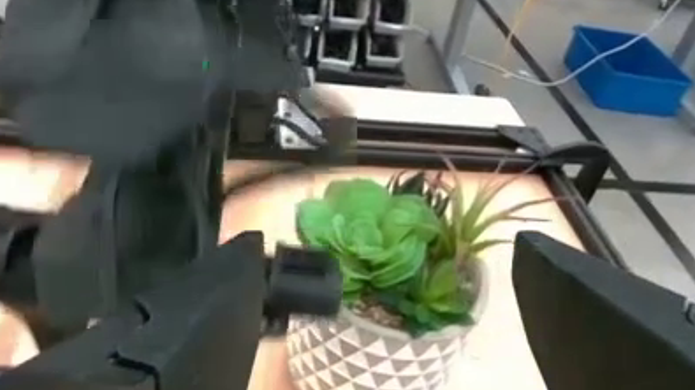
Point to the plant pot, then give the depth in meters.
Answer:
(372, 338), 0.348 meters

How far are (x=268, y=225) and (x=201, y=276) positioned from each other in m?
0.493

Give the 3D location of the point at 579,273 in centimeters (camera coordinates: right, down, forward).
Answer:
(3.4, 1.1, 8.5)

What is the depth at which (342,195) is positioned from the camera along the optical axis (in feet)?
1.278

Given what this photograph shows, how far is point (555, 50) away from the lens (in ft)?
10.397

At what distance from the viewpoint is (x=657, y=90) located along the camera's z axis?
2.707m

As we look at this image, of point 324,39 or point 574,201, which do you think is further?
point 324,39

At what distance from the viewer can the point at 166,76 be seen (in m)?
0.171

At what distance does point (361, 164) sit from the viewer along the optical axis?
2.206 feet

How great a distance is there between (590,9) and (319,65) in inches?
95.19

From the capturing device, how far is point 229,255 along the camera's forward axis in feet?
0.305

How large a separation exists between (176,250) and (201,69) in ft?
0.244

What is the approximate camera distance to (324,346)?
1.230 ft

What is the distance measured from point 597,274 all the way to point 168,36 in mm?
139

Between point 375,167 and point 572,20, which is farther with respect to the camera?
point 572,20

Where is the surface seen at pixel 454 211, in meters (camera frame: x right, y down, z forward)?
(0.071, 0.010, 0.381)

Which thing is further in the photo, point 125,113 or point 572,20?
point 572,20

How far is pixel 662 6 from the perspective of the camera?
4.104 metres
